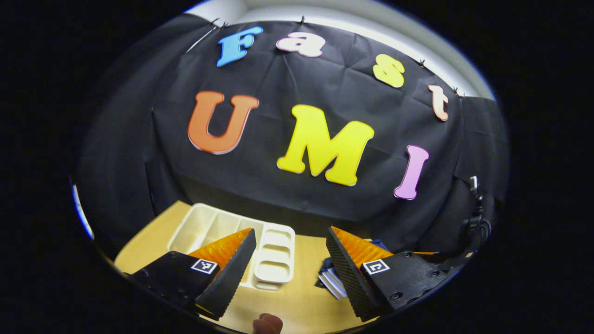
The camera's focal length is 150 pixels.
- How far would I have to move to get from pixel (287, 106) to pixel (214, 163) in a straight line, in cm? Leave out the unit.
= 37.6
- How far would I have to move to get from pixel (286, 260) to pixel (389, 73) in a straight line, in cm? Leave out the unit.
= 97.7
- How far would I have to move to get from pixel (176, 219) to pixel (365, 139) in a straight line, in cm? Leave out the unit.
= 92.1
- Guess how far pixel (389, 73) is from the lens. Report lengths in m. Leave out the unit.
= 0.464
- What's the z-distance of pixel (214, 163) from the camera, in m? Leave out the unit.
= 0.517
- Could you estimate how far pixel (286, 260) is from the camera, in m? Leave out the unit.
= 0.340
